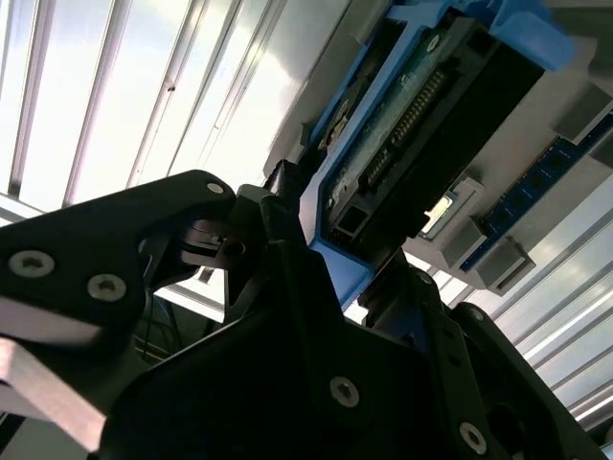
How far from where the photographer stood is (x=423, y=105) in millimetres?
100

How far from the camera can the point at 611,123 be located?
8.40 inches

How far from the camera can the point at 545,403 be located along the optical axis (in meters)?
0.091

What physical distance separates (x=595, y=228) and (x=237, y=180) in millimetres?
274

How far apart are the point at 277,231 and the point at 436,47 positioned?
0.221ft

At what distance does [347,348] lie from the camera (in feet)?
0.250

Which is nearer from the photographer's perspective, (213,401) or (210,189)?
(213,401)

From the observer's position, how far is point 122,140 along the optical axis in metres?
0.266

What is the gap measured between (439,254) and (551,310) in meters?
0.130

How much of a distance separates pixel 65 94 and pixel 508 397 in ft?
0.962

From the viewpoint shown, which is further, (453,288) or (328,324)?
(453,288)

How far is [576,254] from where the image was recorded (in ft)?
0.979

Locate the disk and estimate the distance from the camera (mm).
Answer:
(422, 106), 100 mm

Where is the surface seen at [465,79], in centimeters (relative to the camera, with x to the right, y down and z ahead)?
(4.0, -3.7, 9.4)

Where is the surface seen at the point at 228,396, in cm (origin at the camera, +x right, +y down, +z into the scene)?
(-1.3, 2.9, 6.5)

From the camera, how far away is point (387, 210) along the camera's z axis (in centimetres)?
11.3

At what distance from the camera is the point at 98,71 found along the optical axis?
242 millimetres

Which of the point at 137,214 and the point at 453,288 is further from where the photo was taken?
the point at 453,288
